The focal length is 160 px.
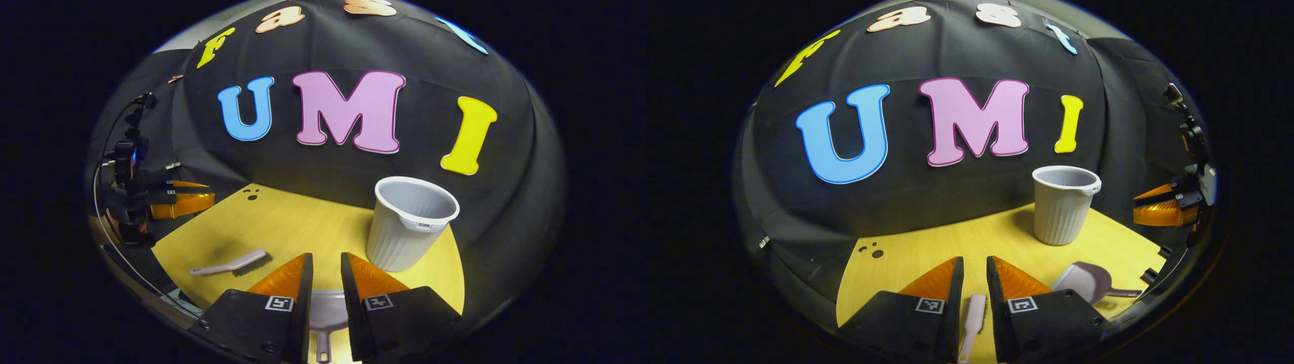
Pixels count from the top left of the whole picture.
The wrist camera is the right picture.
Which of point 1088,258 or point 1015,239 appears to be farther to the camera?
point 1015,239

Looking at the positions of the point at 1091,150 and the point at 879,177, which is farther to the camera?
the point at 1091,150

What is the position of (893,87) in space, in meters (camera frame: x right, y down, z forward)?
(-0.197, -0.287, 0.310)

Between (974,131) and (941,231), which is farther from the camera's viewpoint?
(941,231)

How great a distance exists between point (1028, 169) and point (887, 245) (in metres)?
0.645

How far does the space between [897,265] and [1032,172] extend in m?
0.629

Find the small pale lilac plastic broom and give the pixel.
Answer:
(972,319)

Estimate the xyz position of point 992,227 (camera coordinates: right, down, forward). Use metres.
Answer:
(0.091, 0.197, 0.642)

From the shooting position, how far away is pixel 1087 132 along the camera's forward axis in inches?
23.05

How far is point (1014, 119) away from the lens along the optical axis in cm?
45.3

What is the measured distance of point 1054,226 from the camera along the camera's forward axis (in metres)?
0.449

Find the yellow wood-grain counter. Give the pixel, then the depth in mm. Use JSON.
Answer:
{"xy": [930, 248], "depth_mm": 548}

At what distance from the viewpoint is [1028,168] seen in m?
0.567

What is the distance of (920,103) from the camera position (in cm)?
35.4

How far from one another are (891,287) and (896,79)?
0.677m

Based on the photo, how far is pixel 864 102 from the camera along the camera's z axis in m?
0.299

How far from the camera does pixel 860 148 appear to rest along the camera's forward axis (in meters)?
0.355

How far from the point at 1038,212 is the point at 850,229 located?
0.675m

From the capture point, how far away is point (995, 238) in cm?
58.2
